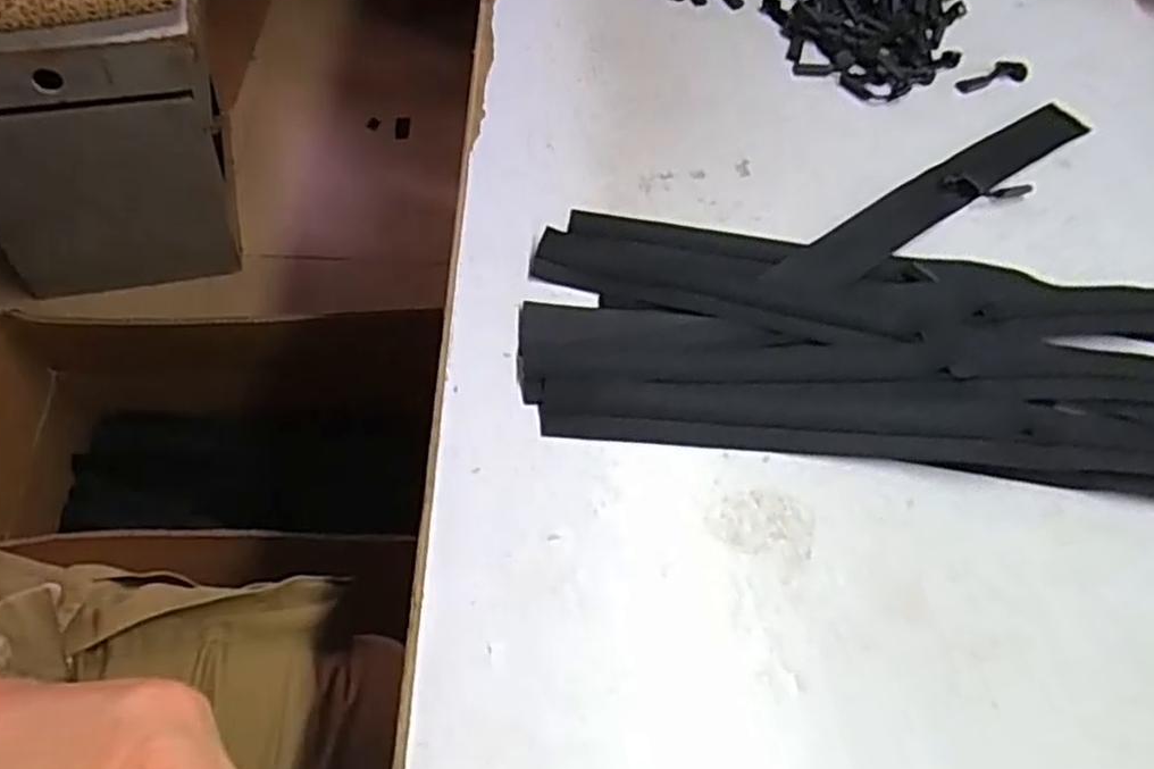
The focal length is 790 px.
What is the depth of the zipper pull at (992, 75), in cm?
55.6
